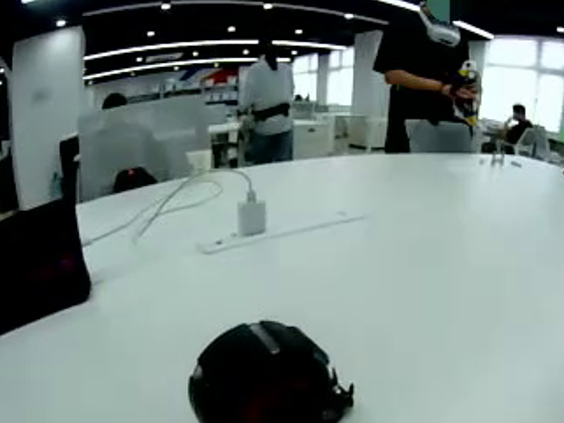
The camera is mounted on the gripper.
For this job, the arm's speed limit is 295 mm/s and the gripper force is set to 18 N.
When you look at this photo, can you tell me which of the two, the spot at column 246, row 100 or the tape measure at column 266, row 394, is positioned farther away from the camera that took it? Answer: spot at column 246, row 100
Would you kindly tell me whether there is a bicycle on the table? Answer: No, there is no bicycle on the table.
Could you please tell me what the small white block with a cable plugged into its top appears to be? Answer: It appears to be a white power adapter plugged into a power strip.
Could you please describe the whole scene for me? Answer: The photo shows a bright, open office with a large white table in front. A rounded black object sits at the near edge of the table, and several people are standing or sitting in the background. There are strip lights on a dark ceiling and large windows on the right.
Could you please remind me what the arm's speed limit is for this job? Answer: The arm's speed limit for this job is 295 mm/s.
